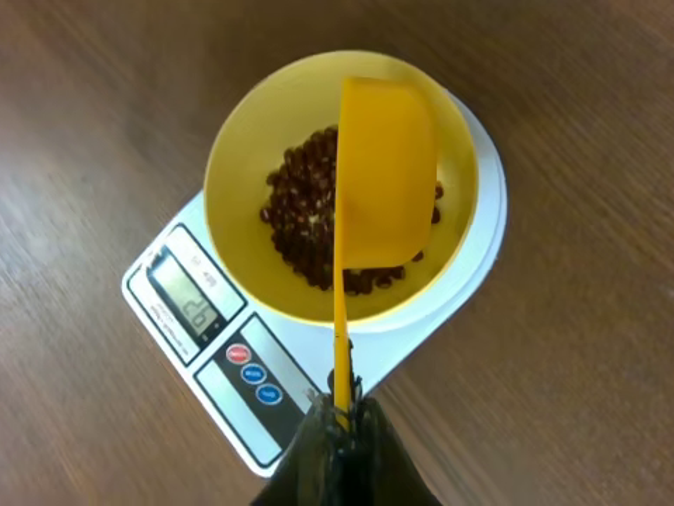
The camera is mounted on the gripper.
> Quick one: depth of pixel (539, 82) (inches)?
~10.4 inches
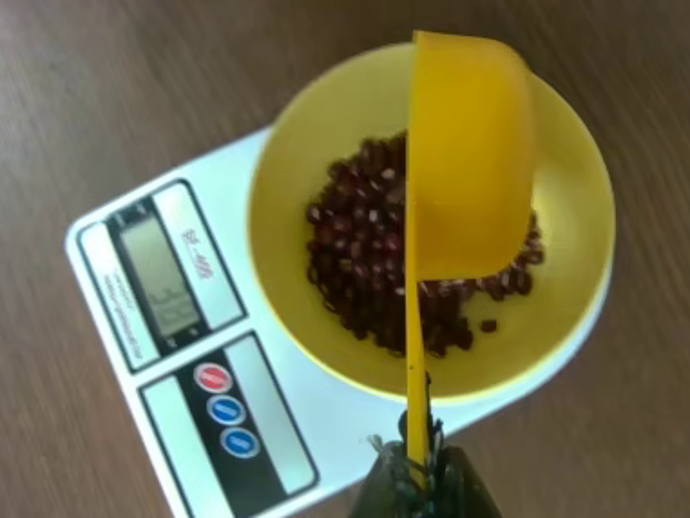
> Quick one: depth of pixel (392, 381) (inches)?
~7.6 inches
